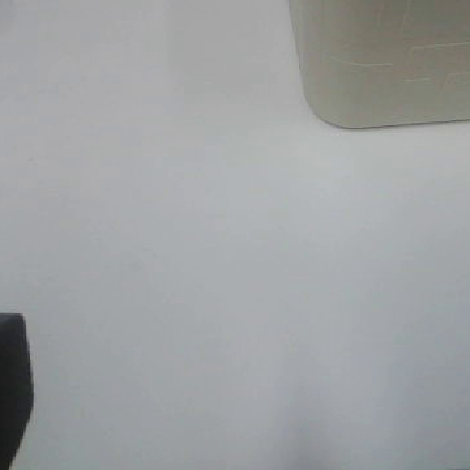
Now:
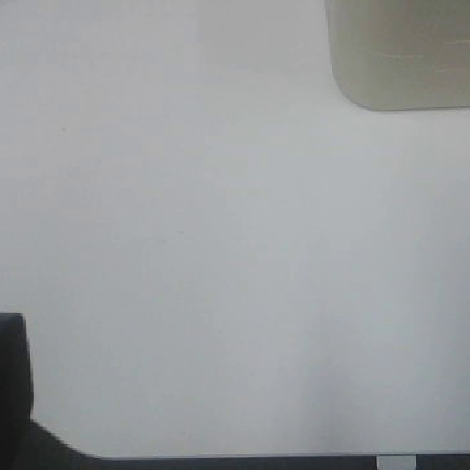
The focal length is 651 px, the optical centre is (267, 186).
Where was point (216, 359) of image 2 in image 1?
[193, 385]
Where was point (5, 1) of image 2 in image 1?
out of view
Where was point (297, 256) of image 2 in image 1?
[275, 274]
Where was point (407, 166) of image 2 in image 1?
[384, 181]
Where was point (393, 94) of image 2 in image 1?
[365, 109]
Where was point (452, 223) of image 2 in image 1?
[433, 235]
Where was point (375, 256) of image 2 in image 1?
[356, 270]
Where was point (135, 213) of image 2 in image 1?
[105, 238]
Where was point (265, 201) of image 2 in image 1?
[241, 221]
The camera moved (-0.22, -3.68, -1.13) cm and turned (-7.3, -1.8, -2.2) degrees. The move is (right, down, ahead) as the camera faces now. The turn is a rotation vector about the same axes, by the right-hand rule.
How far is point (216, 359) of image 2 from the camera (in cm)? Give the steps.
In image 1: (193, 385)
Lens distortion: small
With the camera's turn undone = (193, 385) rotated by (7.3, 1.8, 2.2) degrees = (210, 294)
Shift in y = 294 - 359 = -65 px
Pixels from centre = 294 - 186 = 108 px
Depth = (focal length * move down - pixels from centre * move ahead) / shift = (651 * (-3.68) - 108 * (-1.13)) / (-65) = (-2395.68 - (-122.04)) / (-65) = -2273.64 / (-65) = 35.0 cm
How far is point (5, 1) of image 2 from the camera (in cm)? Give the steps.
In image 1: out of view, so can't triangulate
Estimated depth ~ 44.7 cm
